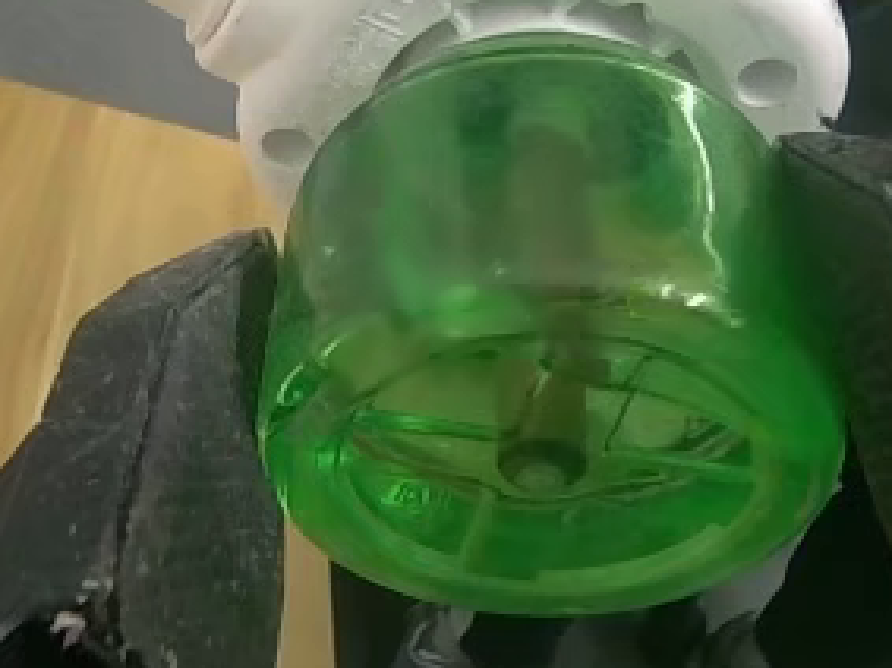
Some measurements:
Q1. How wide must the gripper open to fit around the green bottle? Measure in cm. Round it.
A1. Somewhere near 4 centimetres.

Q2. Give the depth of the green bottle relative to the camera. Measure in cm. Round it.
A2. Its depth is about 9 centimetres.

